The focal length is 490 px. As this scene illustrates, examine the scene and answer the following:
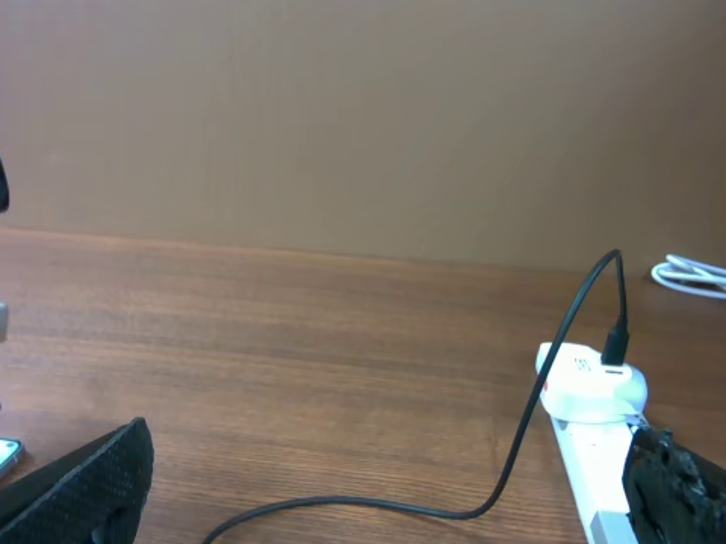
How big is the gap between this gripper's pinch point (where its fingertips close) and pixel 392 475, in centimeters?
25.2

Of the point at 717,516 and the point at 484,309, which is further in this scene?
the point at 484,309

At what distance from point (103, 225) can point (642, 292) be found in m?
0.708

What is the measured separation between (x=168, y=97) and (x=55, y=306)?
0.269m

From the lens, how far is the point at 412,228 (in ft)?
2.092

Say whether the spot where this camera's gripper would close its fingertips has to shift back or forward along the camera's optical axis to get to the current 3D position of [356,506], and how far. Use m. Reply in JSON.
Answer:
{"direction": "forward", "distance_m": 0.208}

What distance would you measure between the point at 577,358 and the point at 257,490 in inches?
9.38

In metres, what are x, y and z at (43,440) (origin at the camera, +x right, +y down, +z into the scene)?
(-0.218, 0.116, 0.346)

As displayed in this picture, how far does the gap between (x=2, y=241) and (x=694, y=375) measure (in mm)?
813

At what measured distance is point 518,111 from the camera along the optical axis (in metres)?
0.563

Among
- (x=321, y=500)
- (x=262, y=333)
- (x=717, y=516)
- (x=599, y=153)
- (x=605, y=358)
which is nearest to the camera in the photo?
(x=717, y=516)

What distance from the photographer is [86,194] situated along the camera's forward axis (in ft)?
2.158

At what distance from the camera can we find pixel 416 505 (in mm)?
305

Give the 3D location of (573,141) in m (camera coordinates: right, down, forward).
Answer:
(0.253, -0.157, 0.572)

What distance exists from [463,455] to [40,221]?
2.096 feet

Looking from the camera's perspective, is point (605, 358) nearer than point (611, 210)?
Yes

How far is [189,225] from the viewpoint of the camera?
66.4 centimetres

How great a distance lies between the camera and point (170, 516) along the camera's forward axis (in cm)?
29.4

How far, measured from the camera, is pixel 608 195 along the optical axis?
0.596m

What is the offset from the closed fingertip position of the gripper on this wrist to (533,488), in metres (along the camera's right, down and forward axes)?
(0.108, 0.109, 0.223)

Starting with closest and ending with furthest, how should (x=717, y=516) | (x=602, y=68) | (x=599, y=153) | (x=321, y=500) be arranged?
1. (x=717, y=516)
2. (x=321, y=500)
3. (x=602, y=68)
4. (x=599, y=153)

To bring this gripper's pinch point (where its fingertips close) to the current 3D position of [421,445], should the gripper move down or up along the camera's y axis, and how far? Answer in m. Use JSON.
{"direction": "down", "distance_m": 0.090}

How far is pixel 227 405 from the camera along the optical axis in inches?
15.07

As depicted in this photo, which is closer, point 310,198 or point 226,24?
point 226,24

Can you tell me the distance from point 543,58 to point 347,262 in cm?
33.2

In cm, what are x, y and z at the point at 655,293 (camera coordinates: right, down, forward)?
(36.7, 2.8, 59.2)

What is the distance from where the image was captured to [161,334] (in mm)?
469
